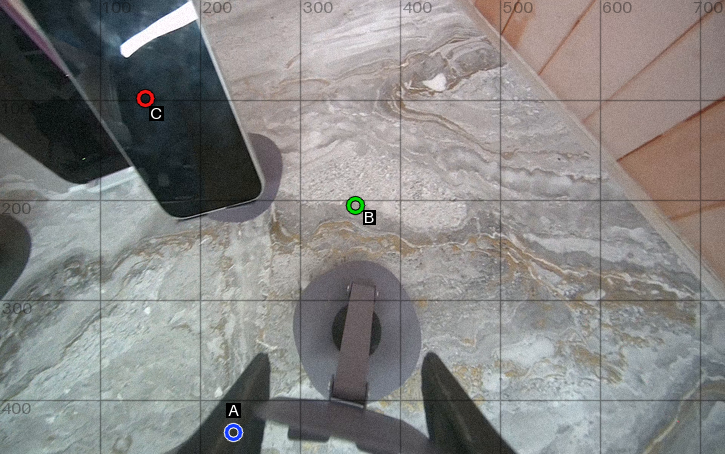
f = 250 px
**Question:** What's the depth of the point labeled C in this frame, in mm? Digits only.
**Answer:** 137

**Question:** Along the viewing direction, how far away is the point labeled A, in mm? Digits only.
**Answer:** 64

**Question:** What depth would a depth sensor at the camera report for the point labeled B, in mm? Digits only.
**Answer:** 215

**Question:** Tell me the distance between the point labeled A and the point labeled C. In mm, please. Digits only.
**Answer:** 156

